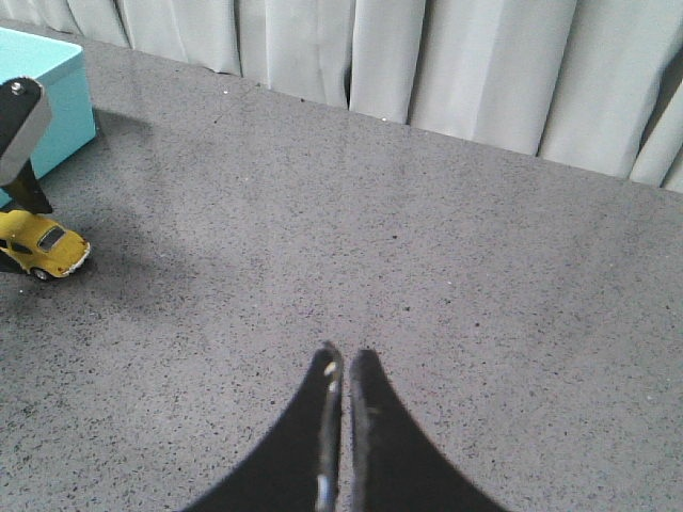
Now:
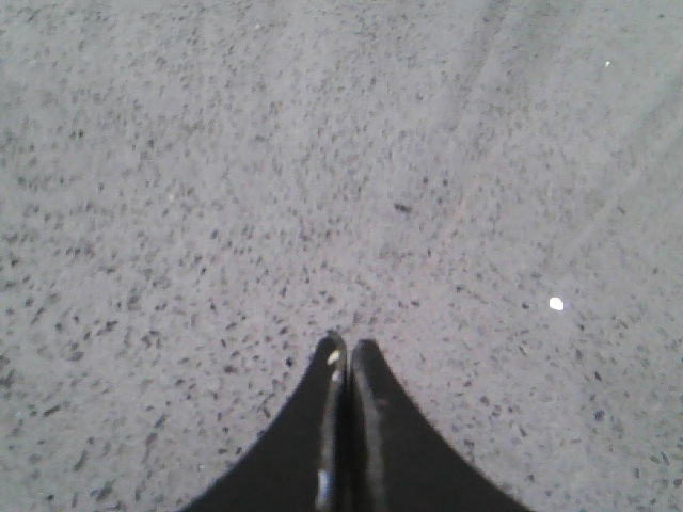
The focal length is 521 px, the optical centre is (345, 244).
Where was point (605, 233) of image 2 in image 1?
out of view
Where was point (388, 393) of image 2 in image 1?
on the gripper
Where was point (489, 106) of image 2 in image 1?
[523, 496]
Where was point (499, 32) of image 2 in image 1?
[541, 408]
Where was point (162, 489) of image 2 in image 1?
out of view
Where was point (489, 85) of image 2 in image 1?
[526, 473]
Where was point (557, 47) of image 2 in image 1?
[586, 421]
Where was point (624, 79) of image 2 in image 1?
[637, 454]
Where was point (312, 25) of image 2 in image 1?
hidden
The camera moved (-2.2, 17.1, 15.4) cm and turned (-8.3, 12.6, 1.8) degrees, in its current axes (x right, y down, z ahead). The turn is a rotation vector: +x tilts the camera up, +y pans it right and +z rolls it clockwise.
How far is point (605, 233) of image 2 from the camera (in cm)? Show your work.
In image 1: out of view, so can't triangulate
Depth by eye ≈ 19.3 cm
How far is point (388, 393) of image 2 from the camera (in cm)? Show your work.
In image 1: it moves with the camera, so can't triangulate
Depth by eye ≈ 9.3 cm
